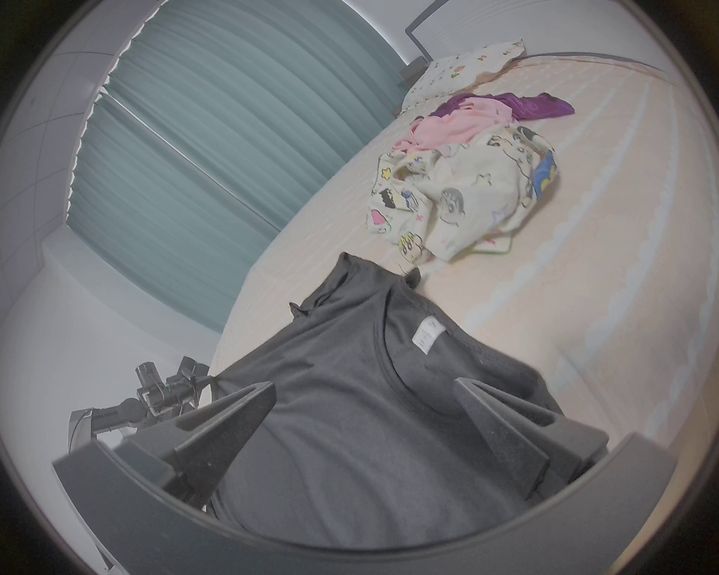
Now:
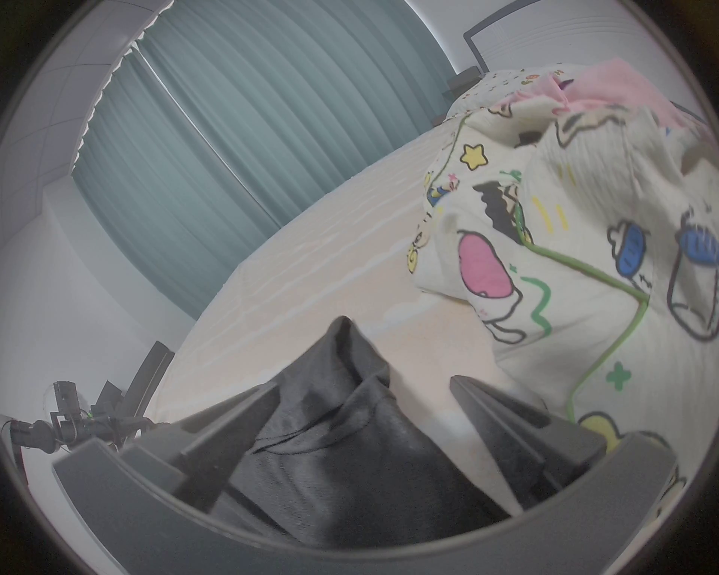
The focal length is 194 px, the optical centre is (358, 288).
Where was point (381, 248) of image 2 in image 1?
[357, 223]
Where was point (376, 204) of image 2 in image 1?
[353, 199]
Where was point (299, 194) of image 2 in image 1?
[290, 199]
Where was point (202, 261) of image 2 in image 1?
[213, 274]
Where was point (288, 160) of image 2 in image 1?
[275, 171]
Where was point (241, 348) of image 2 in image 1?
[291, 293]
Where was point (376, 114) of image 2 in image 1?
[343, 117]
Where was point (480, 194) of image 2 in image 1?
[380, 195]
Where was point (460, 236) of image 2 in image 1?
[372, 210]
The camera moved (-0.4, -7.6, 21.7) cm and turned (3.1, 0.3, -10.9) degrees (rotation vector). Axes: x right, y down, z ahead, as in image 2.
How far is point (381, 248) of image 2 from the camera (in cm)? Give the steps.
Same point in image 1: (357, 223)
Lens distortion: small
Without the rotation = (357, 223) rotated by (-3.1, -0.3, 10.9) degrees = (367, 235)
Parallax in x = 367 - 381 = -14 px
Pixels from centre = 367 - 358 = 9 px
Depth = (focal length * move right - pixels from centre * move ahead) / parallax = (194 * (-0.4) - 9 * 21.7) / (-14) = (-77.6 - 195.3) / (-14) = -272.9 / (-14) = 19.5 cm
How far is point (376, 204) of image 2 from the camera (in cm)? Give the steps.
Same point in image 1: (353, 199)
Lens distortion: small
Without the rotation = (353, 199) rotated by (-3.1, -0.3, 10.9) degrees = (368, 212)
Parallax in x = 368 - 376 = -8 px, too small to triangulate
Depth by eye ≈ 32.7 cm
